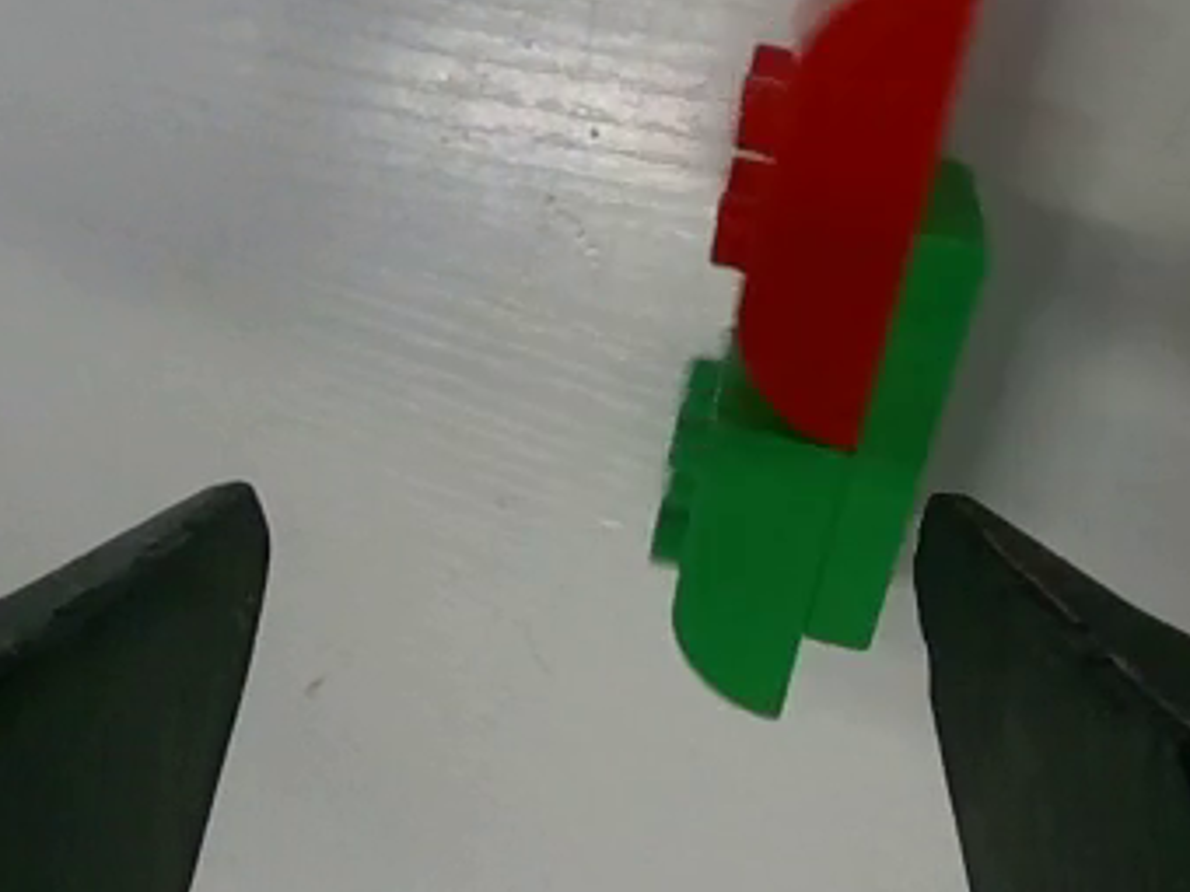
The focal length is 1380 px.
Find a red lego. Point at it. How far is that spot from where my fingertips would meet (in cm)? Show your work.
Where the fingertips would meet: pixel (583, 524), depth ≈ 14.9 cm
Red lego: pixel (841, 117), depth ≈ 15.7 cm
Ahead = object depth - fingertip depth = 15.7 - 14.9 = 0.8 cm
Right of the fingertips ≈ 2.9 cm
Down from the fingertips ≈ -4.5 cm
Distance = √(ahead² + right² + down²) = √(0.8² + 2.9² + (-4.5)²) = 5.4 cm
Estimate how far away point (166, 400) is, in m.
0.259
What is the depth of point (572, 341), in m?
0.222
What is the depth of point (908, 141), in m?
0.155
